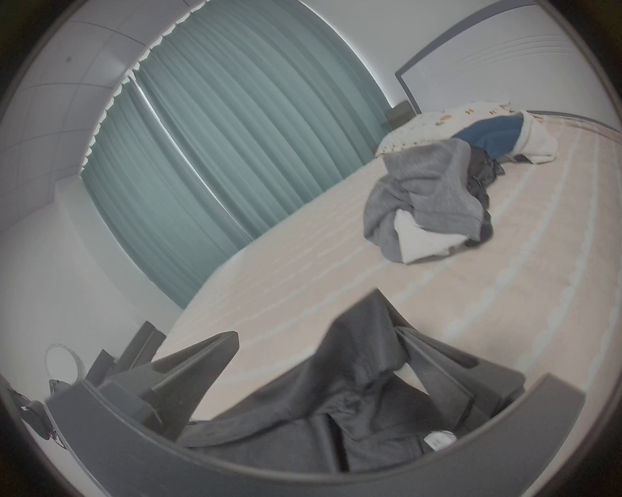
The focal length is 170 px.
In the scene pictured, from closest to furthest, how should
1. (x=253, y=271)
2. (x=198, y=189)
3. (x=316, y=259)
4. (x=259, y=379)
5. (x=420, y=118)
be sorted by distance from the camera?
(x=259, y=379) < (x=316, y=259) < (x=253, y=271) < (x=420, y=118) < (x=198, y=189)

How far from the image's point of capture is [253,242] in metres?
1.17

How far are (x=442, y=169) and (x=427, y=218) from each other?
80 millimetres

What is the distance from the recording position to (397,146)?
741 mm

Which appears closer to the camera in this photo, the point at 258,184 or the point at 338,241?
the point at 338,241

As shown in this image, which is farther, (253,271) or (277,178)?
(277,178)

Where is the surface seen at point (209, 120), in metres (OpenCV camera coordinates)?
(-0.843, -1.072, 1.049)

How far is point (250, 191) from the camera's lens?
135.0 cm

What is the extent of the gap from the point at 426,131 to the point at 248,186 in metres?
1.30

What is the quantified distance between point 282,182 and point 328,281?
1.22m

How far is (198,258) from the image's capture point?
5.294 feet

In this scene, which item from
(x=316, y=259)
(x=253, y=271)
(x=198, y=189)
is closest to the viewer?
(x=316, y=259)

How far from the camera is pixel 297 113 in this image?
3.582ft

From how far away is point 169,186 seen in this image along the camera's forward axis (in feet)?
4.13

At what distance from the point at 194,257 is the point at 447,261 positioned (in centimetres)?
202.8

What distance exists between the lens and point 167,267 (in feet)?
5.42

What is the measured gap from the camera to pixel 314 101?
3.459ft

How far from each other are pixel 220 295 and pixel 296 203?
999 mm

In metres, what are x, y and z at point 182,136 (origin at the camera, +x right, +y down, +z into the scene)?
(-1.134, -0.998, 1.073)

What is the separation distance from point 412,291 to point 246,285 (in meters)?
0.52

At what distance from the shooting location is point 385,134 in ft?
3.97

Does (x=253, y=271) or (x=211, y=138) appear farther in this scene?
(x=211, y=138)

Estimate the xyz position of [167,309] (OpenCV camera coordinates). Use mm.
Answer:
(-1935, 819, 1764)
